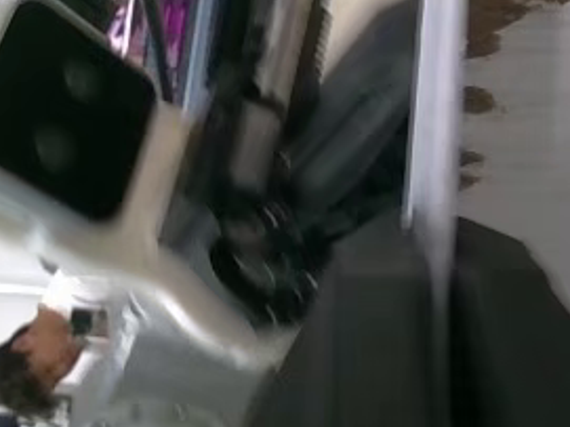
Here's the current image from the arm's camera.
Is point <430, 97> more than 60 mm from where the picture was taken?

yes

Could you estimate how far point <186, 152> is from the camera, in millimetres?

About 181 mm.

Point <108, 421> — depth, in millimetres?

Around 255 mm.

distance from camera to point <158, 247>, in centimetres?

Approximately 18.0 cm.

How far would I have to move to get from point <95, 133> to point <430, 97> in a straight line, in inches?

Looks like 3.9 in.

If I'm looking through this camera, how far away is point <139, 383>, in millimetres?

I'd estimate 261 mm.

